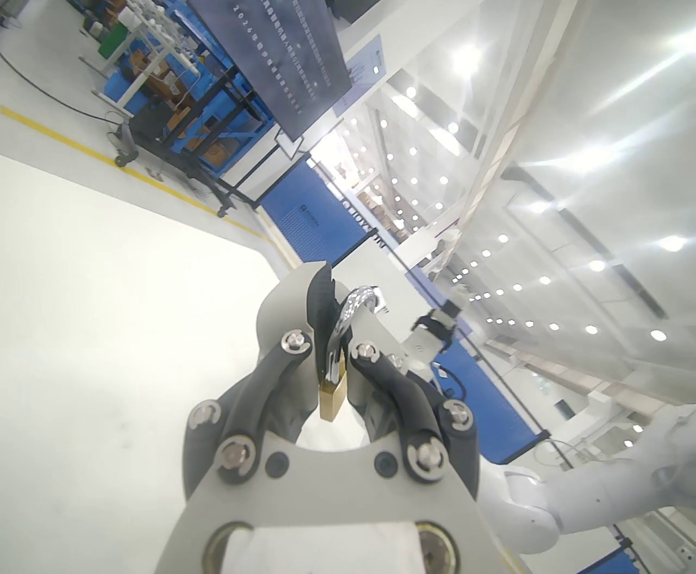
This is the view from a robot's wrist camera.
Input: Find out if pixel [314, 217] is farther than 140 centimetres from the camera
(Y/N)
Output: Y.
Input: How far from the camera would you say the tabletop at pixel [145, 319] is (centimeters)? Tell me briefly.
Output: Measured from the camera, the tabletop at pixel [145, 319] is 32 centimetres away.
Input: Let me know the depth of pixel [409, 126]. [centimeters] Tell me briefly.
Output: The camera is separated from pixel [409, 126] by 578 centimetres.
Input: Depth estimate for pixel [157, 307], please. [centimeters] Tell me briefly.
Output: Pixel [157, 307] sits 35 centimetres from the camera.
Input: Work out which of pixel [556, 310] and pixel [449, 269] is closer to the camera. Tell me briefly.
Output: Between pixel [556, 310] and pixel [449, 269], the lens is nearest to pixel [556, 310].
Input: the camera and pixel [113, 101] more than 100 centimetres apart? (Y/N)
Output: Y.
